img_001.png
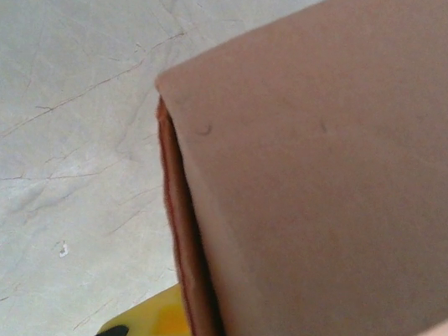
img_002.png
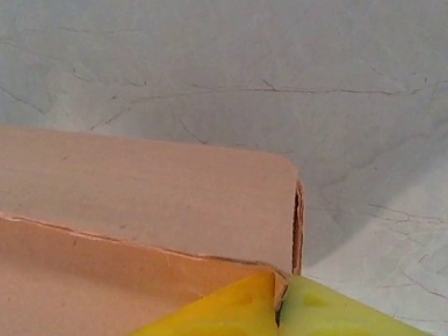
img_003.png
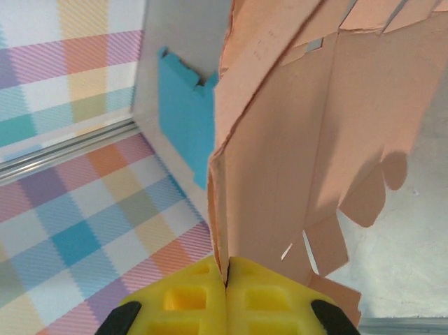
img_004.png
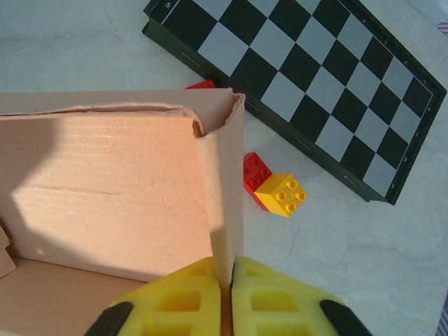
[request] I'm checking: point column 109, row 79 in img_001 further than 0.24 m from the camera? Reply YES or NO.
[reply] NO
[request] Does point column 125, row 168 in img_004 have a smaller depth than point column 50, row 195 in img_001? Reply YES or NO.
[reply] YES
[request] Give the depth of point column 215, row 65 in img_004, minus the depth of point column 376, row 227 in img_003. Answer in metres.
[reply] -0.104 m
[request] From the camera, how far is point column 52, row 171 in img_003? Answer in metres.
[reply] 0.736 m
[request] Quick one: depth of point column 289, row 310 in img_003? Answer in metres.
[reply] 0.063 m
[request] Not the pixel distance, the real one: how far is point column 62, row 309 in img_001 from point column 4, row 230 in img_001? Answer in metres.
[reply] 0.080 m
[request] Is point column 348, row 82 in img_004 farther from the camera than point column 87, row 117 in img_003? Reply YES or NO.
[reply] NO
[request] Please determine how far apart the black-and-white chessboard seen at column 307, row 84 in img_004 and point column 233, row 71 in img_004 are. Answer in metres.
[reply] 0.088 m
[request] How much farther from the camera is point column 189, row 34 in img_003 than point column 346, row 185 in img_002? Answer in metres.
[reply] 0.295 m
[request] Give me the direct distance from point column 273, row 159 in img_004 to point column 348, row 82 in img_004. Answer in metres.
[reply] 0.124 m
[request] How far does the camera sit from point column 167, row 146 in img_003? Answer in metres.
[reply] 0.743 m
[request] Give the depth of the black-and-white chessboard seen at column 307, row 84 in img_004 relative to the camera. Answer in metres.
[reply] 0.303 m
